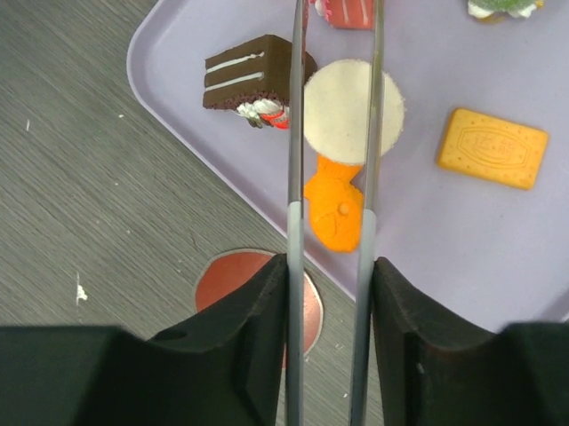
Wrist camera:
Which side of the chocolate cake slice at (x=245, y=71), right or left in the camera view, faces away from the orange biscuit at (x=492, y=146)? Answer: left
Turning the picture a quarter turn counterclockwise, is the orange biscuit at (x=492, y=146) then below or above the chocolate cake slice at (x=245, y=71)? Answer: above
